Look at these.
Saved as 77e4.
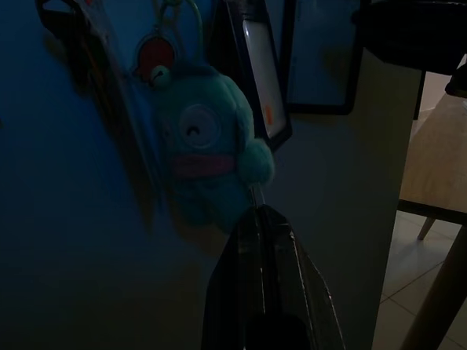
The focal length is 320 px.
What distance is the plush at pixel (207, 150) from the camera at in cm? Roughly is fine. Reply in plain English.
Maybe 17 centimetres.

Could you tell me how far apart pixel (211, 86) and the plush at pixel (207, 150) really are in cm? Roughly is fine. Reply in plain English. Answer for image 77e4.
They're about 3 centimetres apart.

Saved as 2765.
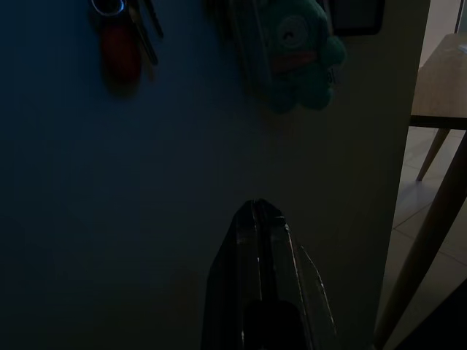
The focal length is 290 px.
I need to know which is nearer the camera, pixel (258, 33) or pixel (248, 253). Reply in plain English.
It looks like pixel (248, 253) is nearer.

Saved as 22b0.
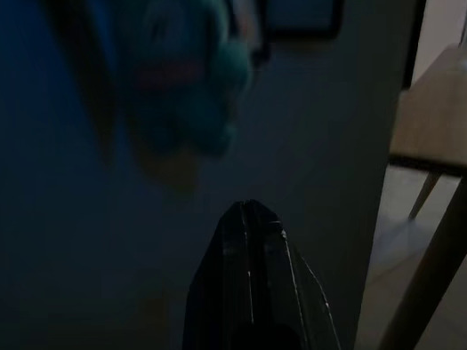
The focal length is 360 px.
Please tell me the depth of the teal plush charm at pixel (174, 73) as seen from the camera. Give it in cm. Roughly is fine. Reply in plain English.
It's about 17 centimetres away.

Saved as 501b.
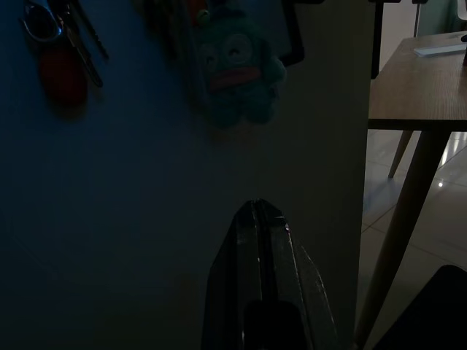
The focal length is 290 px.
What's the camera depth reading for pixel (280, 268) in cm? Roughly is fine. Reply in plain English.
I'd say 8 centimetres.

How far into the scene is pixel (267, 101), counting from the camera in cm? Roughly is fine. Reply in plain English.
25 centimetres, roughly.

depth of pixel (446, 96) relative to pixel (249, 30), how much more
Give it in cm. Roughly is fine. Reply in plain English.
Pixel (446, 96) is 33 centimetres farther back.

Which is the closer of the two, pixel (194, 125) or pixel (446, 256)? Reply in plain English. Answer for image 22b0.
Pixel (194, 125) is closer.

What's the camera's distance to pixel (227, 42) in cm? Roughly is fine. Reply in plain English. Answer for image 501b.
24 centimetres or so.

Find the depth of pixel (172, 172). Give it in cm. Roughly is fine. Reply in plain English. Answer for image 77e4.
Close to 19 centimetres.

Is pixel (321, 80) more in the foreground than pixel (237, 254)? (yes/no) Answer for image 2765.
no

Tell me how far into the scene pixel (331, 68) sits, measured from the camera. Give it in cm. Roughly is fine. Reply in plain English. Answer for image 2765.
It's about 24 centimetres away.

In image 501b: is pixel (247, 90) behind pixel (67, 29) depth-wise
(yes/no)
yes

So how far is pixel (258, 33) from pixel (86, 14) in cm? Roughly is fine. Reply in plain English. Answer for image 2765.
That's roughly 13 centimetres.

